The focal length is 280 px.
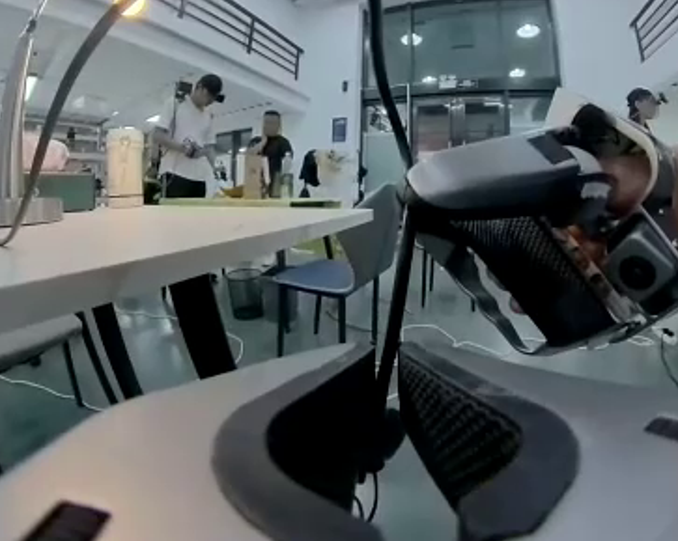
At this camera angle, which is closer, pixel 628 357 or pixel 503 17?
pixel 628 357

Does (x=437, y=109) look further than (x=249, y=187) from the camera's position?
Yes

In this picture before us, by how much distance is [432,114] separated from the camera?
13.266 ft

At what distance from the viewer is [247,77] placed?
3466 millimetres

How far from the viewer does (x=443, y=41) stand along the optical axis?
357.7 cm

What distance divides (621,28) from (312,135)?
18.359 ft

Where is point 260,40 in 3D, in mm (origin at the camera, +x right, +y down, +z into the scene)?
(-1456, -3667, 3667)

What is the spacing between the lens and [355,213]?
35.8 cm

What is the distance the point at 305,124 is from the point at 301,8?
2542mm

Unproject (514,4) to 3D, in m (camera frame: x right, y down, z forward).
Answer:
(2.833, -4.384, 2.790)

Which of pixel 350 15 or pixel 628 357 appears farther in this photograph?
pixel 350 15

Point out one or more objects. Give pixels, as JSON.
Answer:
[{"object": "thin black cable", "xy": [381, 79]}, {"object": "white table", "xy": [71, 265]}]

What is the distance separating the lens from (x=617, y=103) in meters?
2.36

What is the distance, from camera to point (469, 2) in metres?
3.13

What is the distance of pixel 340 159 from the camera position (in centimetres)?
449.2

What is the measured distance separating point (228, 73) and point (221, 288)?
293.8 centimetres

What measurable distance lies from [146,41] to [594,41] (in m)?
5.99

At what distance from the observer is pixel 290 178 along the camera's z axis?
194.7 centimetres
